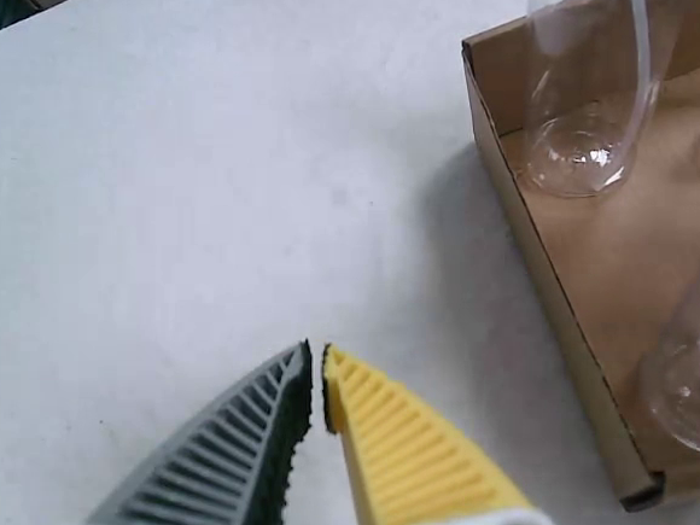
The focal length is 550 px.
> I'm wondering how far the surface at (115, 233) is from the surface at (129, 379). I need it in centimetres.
~6.9 centimetres
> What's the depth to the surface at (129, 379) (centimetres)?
21.7 centimetres from the camera.
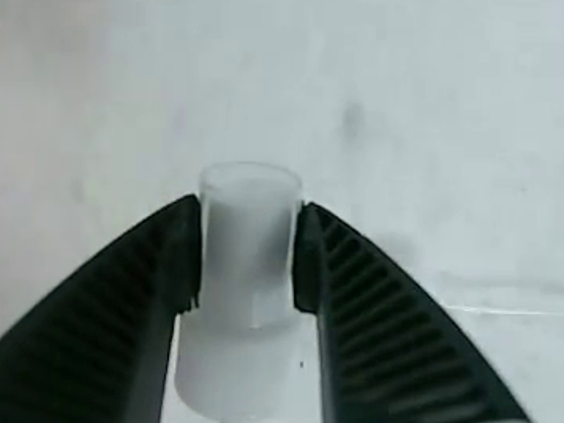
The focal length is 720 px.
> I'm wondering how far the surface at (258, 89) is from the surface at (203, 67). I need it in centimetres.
~2.0 centimetres
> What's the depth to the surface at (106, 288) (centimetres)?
11.5 centimetres from the camera.
